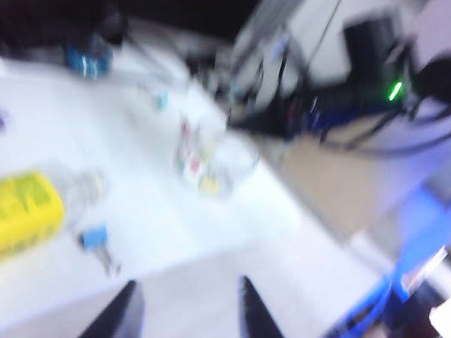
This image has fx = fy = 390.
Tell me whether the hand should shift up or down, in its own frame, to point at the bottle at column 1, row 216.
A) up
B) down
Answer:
B
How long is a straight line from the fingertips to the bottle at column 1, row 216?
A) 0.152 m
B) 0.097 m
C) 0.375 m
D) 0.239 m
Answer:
D
